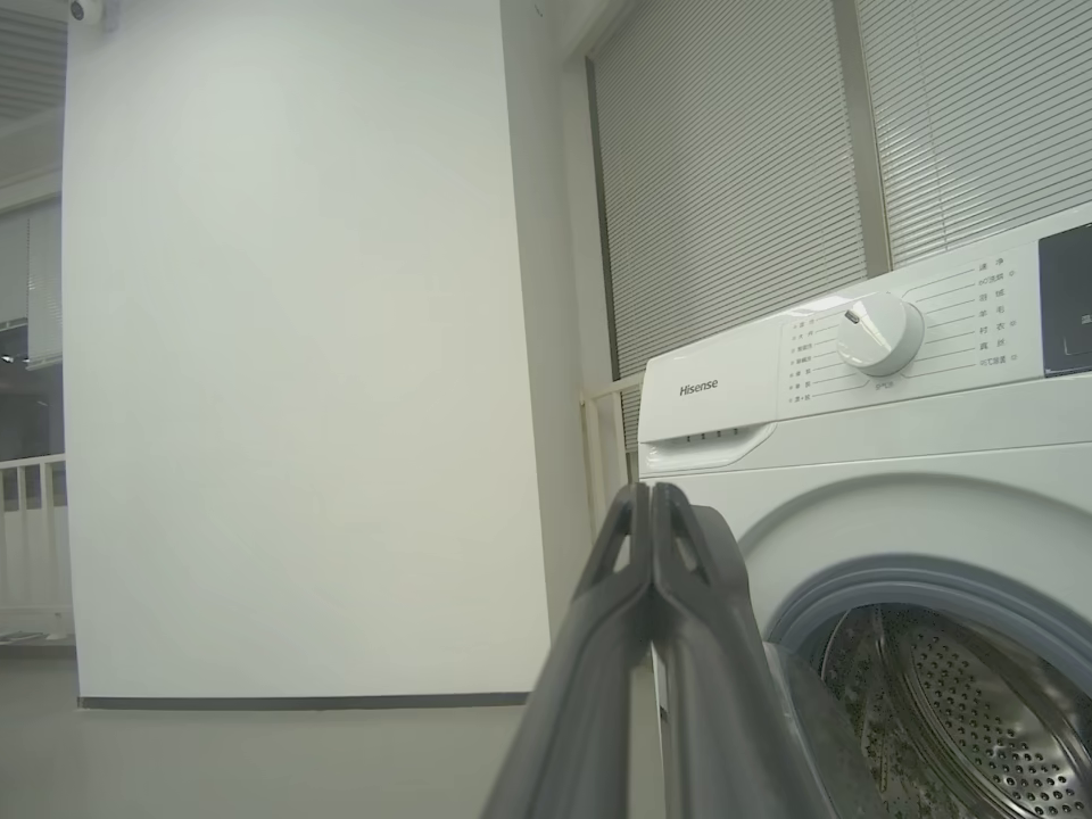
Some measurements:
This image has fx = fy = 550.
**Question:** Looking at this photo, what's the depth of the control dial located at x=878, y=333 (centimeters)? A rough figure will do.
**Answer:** 38cm.

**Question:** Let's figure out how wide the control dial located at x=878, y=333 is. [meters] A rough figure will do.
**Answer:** 0.05m.

